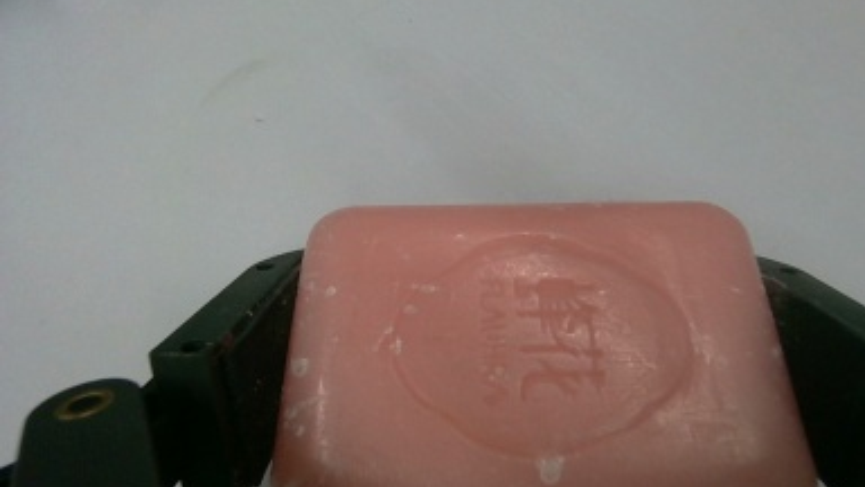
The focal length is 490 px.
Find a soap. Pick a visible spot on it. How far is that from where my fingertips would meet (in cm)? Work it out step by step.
Where the fingertips would meet: at (515, 289), depth ≈ 11.2 cm
Soap: at (539, 379), depth ≈ 6.6 cm
Forward = object depth - fingertip depth = 6.6 - 11.2 = -4.6 cm
Right of the fingertips ≈ 0.0 cm
Down from the fingertips ≈ 0.9 cm
Straight-line distance = sqrt(forward^2 + right^2 + down^2) = sqrt((-4.6)^2 + 0.0^2 + 0.9^2) = 4.7 cm
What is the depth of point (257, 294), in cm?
7.6
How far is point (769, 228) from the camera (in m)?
0.115
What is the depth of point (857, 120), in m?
0.129
